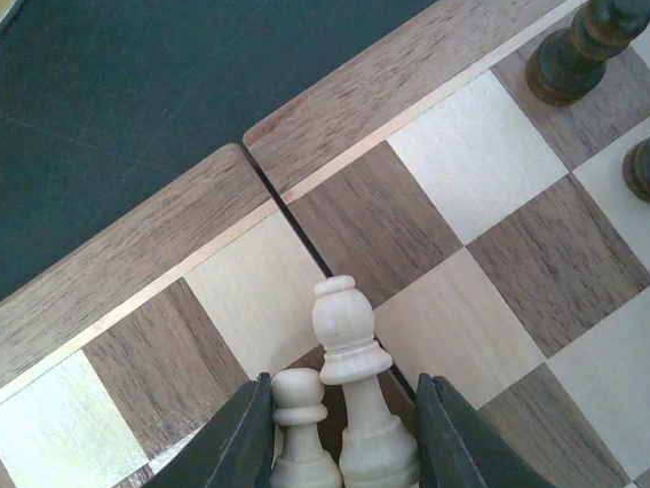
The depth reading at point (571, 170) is 101 millimeters.
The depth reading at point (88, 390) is 103 millimeters.
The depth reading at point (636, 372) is 95 millimeters.
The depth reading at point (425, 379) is 88 millimeters.
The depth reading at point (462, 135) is 103 millimeters.
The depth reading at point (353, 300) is 87 millimeters.
